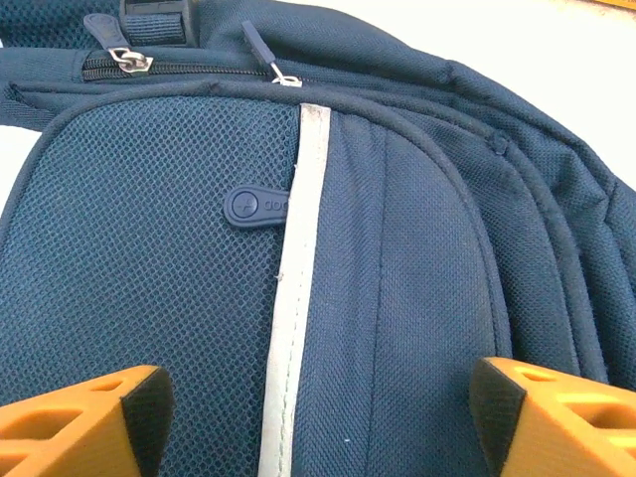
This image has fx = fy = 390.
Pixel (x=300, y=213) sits one hundred nine millimetres from the camera.
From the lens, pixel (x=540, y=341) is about one hundred six millimetres away.
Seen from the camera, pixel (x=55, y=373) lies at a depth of one hundred eight millimetres.
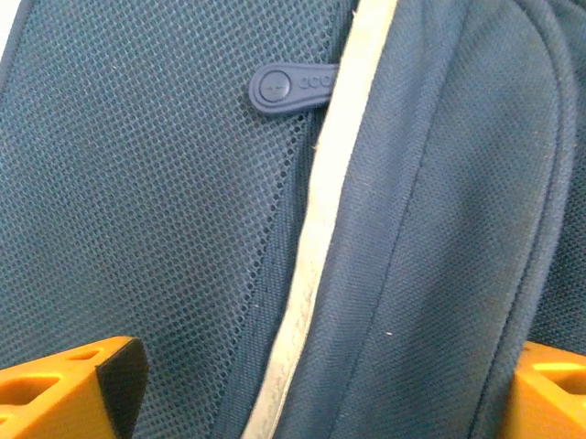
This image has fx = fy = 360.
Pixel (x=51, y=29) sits one hundred ten millimetres from the camera.
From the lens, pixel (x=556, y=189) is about seventy-six millimetres away.
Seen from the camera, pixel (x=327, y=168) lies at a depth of eighty-three millimetres.
